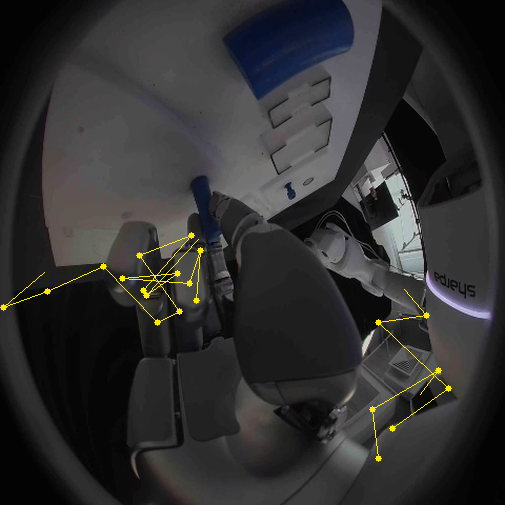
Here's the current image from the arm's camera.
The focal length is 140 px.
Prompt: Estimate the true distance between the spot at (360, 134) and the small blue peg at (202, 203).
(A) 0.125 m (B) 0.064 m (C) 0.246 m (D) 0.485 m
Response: C

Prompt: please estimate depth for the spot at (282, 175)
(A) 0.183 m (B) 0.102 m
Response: A

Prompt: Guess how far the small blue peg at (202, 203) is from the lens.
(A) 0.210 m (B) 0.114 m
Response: B

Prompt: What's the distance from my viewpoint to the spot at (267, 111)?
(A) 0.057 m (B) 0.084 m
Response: B

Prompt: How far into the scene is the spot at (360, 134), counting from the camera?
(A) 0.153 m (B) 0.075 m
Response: A

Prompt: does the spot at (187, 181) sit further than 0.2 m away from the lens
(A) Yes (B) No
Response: B

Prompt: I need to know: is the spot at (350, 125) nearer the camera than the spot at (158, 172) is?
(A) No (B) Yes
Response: A

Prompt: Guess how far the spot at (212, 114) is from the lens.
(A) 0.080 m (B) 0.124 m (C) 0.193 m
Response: A

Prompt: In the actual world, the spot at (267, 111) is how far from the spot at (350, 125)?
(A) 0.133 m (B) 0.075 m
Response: A

